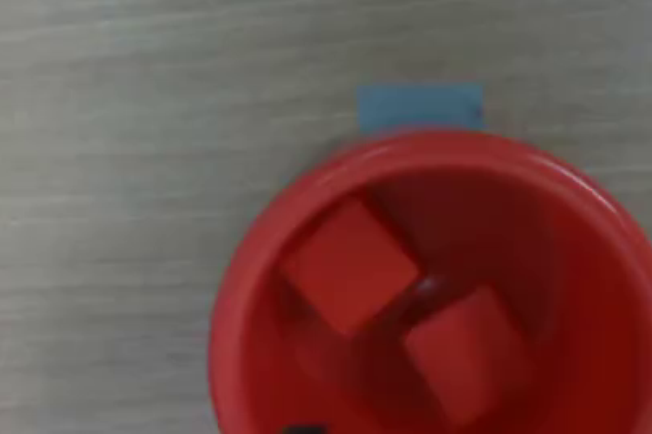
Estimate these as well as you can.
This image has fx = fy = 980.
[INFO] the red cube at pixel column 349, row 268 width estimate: 2.8 centimeters.
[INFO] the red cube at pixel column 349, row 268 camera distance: 24.6 centimeters.
